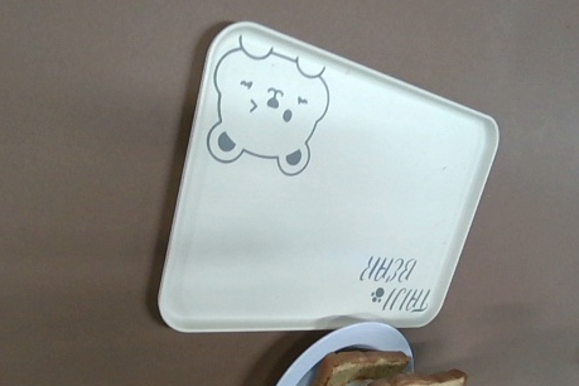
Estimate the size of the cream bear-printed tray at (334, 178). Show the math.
Real size ~ 26.9 cm
Opposite edges: (305, 329), (359, 65)
Size in the image = sqrt((359 - 305)**2 + (329 - 65)**2) = 269 px
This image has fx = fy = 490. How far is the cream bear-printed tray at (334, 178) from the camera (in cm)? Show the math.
Distance = focal length * real size / size in the image = 490 * 26.9 / 269 = 49.0 cm
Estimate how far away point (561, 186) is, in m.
0.70
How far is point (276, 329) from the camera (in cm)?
50.0
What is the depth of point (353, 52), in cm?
44.8
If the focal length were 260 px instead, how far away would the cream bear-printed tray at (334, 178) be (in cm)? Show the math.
Distance = focal length * real size / size in the image = 260 * 26.9 / 269 = 26.0 cm
